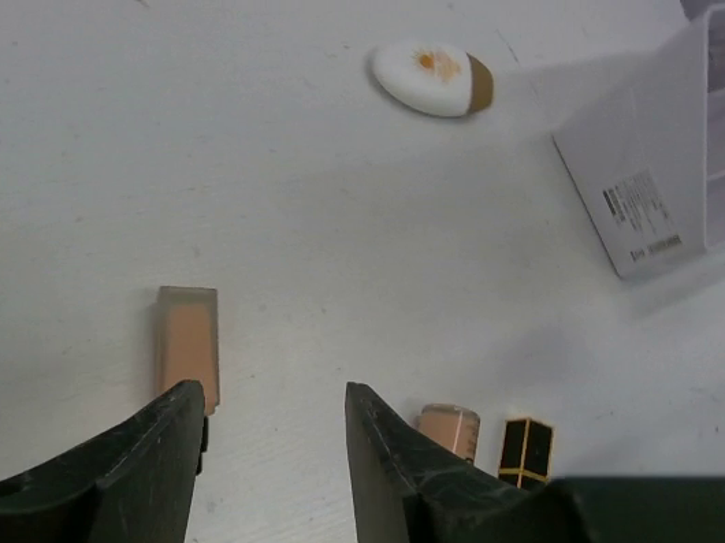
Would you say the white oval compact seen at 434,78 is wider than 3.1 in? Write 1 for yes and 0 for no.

0

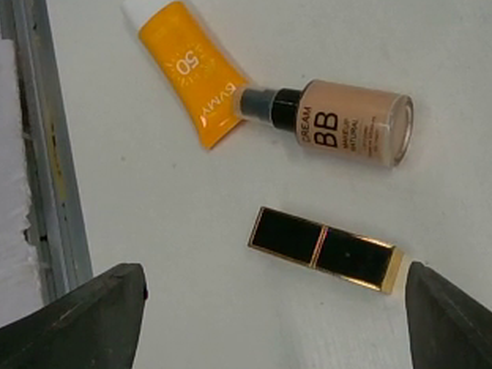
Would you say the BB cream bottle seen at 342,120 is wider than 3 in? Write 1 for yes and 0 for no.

0

